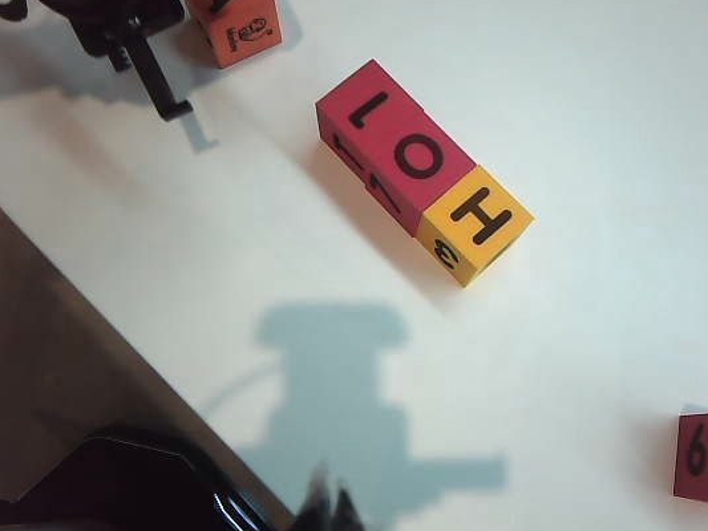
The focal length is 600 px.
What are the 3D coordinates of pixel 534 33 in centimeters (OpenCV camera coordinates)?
(13.9, -17.9, 46.0)

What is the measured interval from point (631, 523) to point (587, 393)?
81 mm

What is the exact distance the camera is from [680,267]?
0.409m

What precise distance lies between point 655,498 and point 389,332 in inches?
7.72

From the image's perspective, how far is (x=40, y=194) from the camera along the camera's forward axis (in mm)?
428

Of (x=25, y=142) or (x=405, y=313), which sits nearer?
(x=405, y=313)

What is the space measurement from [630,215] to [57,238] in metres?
0.395

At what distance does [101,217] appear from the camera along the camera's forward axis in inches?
16.67

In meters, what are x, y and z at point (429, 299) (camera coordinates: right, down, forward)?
(0.051, 0.023, 0.406)

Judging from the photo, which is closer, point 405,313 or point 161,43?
point 405,313

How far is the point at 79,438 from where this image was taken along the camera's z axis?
3.665 ft

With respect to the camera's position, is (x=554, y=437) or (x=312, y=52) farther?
(x=312, y=52)

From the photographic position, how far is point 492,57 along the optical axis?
0.455m

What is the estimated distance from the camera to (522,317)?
402 millimetres

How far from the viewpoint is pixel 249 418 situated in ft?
1.268

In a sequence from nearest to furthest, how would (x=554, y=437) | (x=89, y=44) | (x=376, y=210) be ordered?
(x=89, y=44) → (x=554, y=437) → (x=376, y=210)

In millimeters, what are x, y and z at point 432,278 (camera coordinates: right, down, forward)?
(54, 9, 410)

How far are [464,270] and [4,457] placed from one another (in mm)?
1073

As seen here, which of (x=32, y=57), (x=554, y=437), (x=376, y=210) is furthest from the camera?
(x=32, y=57)

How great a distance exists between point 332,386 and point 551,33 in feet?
1.030

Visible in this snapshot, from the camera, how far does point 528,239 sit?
416mm

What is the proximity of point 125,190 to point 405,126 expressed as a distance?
7.93 inches

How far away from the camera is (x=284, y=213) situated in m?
0.423
